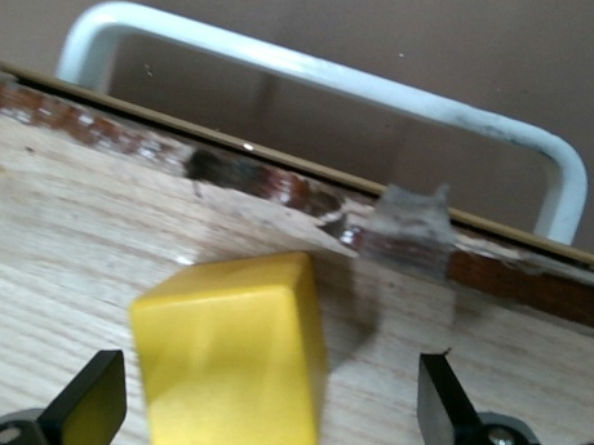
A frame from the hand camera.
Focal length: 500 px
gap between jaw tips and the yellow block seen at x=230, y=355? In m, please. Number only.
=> 0.029
